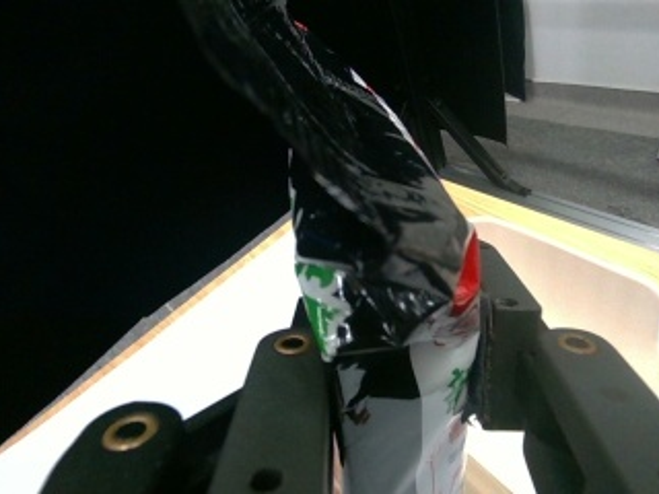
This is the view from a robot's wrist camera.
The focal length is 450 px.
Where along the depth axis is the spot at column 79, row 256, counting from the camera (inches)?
About 20.0 in.
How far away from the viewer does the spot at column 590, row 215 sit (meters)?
Depth: 1.181 m.
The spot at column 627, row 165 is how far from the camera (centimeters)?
Depth: 126.7 cm.
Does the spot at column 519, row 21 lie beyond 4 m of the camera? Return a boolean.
False
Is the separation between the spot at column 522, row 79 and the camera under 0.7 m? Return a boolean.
False
